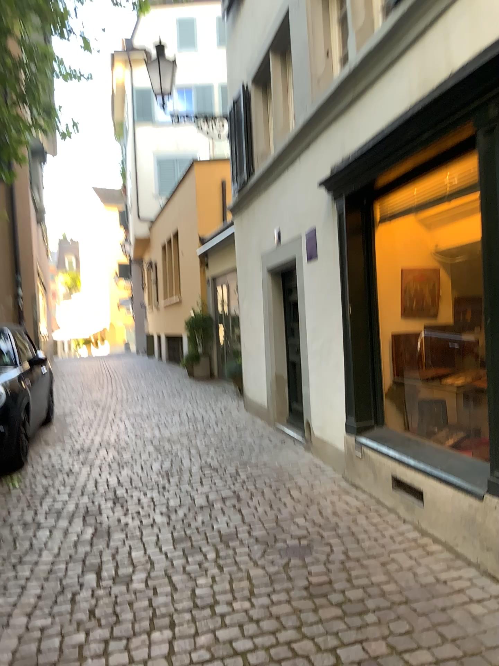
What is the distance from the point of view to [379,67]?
139 inches

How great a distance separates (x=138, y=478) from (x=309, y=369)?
1739mm

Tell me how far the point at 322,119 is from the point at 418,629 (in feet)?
11.8

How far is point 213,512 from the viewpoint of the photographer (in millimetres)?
3672

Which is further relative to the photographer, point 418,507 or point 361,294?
point 361,294

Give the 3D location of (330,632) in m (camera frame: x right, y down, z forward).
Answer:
(0.33, 1.23, 2.23)

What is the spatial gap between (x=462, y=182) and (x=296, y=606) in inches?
96.6

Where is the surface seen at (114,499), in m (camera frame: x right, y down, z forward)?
(-0.99, 1.28, 4.07)

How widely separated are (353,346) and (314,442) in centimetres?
113

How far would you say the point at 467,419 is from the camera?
4.34m

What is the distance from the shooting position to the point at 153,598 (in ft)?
8.57

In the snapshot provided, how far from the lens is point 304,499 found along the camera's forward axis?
3.81m

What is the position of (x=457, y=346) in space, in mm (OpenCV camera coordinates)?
(1633, 158, 4324)

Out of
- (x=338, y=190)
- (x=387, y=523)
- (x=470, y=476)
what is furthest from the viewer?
(x=338, y=190)

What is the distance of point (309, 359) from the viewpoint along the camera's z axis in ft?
16.2

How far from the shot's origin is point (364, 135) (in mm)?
3770

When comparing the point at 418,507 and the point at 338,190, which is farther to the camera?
the point at 338,190

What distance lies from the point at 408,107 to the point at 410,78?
0.63 feet

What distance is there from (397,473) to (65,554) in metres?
2.07

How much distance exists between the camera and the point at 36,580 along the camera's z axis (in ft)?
9.47

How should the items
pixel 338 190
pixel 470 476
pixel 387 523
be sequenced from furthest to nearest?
pixel 338 190 > pixel 387 523 > pixel 470 476

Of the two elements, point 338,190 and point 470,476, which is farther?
point 338,190

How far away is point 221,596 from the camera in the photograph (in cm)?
257
